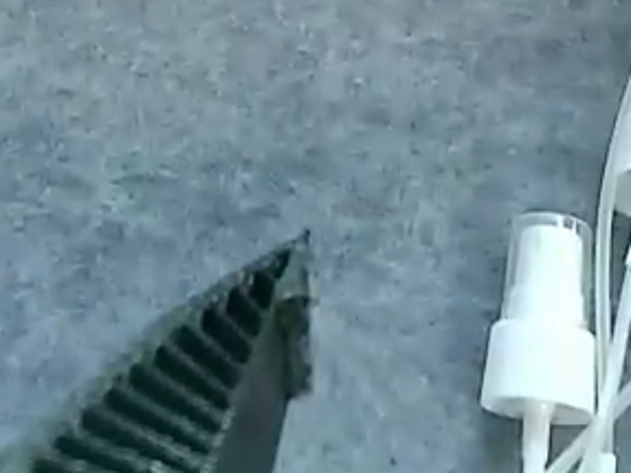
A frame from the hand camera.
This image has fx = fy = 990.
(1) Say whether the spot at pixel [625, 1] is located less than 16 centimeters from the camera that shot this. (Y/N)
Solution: N.
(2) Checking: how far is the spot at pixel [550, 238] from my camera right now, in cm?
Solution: I'd say 21.3 centimeters.
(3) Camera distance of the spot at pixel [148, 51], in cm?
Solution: 24.7 centimeters, roughly.
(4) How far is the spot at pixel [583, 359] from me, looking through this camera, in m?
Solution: 0.202 meters.
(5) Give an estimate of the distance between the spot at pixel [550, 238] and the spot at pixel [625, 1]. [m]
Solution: Estimated: 0.077 meters.
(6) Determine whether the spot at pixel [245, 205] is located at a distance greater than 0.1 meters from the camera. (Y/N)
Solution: Y.
